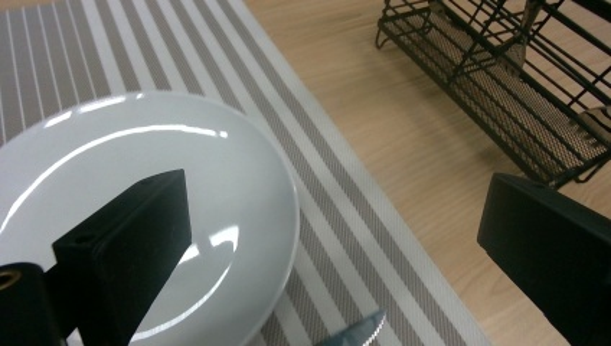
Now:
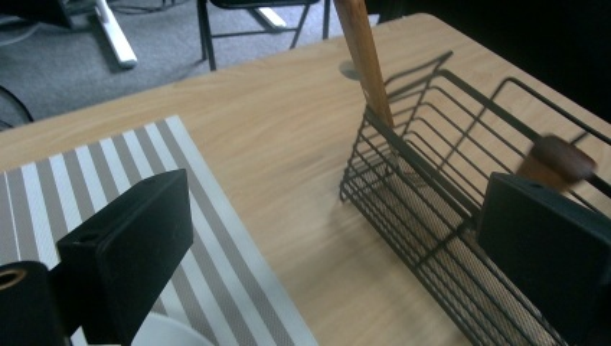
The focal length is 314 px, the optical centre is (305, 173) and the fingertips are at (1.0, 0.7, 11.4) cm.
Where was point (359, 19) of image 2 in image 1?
out of view
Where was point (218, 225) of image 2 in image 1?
[260, 54]
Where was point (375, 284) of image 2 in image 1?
[405, 111]
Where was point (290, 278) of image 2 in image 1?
[325, 98]
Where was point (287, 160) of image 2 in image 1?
[326, 14]
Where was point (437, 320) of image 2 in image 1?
[464, 142]
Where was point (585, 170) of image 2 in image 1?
out of view
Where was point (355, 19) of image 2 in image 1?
out of view
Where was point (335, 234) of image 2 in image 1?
[369, 71]
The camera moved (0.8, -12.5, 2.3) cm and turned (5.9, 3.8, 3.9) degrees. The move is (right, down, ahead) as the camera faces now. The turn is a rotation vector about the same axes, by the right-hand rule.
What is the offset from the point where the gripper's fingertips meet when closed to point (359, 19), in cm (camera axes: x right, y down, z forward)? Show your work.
Match in image 1: out of view, so can't triangulate
Estimated depth ≈ 15.1 cm
Right of the camera = (x - centre x) × depth / focal length = (359 - 305) × 15.1 / 314 = 2.6 cm
Down from the camera = (y - centre y) × depth / focal length = (19 - 173) × 15.1 / 314 = -7.4 cm
Offset = (right, down, depth) - fingertips = (2.6, -7.4, 15.1) - (1.0, 0.7, 11.4) = (1.6, -8.1, 3.7) cm
Between the fingers? no
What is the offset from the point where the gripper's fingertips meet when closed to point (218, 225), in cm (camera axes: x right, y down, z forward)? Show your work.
Match in image 1: (260, 54)
Lens distortion: small
Corrected for the turn = (260, 54) rotated by (-5.9, -3.8, -3.9) degrees = (234, 92)
Disparity in y = 92 - 225 = -133 px
Pixels from centre = 92 - 173 = -81 px
Depth = (focal length × move down - pixels from centre × move ahead) / disparity = (314 × (-12.5) - (-81) × 2.3) / (-133) = (-3925 - (-186.3)) / (-133) = -3738.7 / (-133) = 28.1 cm
Right of the camera = (x - centre x) × depth / focal length = (218 - 305) × 28.1 / 314 = -7.8 cm
Down from the camera = (y - centre y) × depth / focal length = (225 - 173) × 28.1 / 314 = 4.7 cm
Offset = (right, down, depth) - fingertips = (-7.8, 4.7, 28.1) - (1.0, 0.7, 11.4) = (-8.8, 4.0, 16.7) cm
Between the fingers? no
